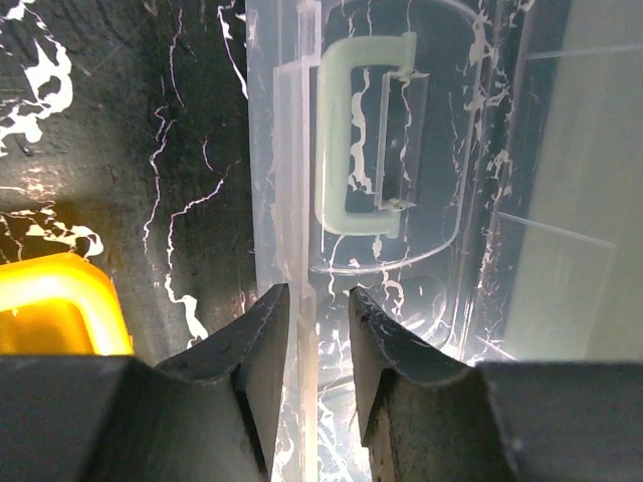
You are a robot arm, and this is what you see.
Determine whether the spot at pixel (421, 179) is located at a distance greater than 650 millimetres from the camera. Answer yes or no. no
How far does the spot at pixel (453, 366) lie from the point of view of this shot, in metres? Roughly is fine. approximately 0.08 metres
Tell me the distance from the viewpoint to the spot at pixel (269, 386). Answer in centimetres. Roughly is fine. approximately 10 centimetres
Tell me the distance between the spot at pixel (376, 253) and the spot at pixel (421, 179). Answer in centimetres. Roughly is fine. approximately 6 centimetres
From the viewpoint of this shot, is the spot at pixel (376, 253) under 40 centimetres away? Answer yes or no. yes
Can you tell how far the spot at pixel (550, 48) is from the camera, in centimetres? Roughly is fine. approximately 27 centimetres
